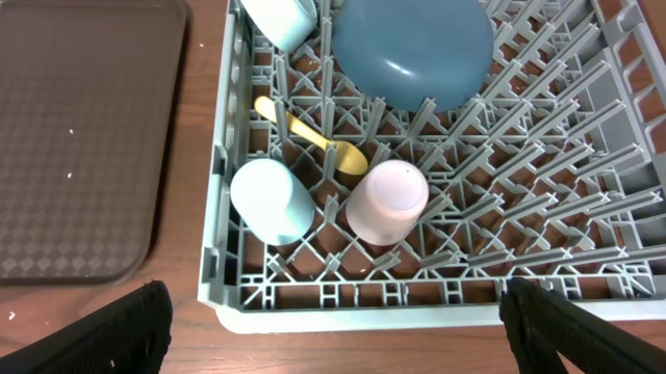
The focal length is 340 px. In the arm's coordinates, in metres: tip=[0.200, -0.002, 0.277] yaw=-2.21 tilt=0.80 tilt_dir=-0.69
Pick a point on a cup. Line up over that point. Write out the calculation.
Cup: pixel (387, 202)
Where the gripper would land: (318, 313)
Error right in the picture ≈ 0.057 m
Error up in the picture ≈ 0.091 m
Picture right, in the arm's axes = (cos(yaw), sin(yaw)) = (cos(-2.21), sin(-2.21)) = (-0.597, -0.803)
Picture up, in the arm's axes = (-sin(yaw), cos(yaw)) = (0.803, -0.597)
Move = error right × picture right + error up × picture up = 0.057 × (-0.597, -0.803) + 0.091 × (0.803, -0.597) = (0.039, -0.100) m
Goal = tip + move = (0.200, -0.002) + (0.039, -0.100) = (0.239, -0.102) m
Distance to move = √(0.039² + (-0.100)²) = 0.107 m
Lined up before moving (within 0.02 m)? 0.107 ≥ 0.02, so no
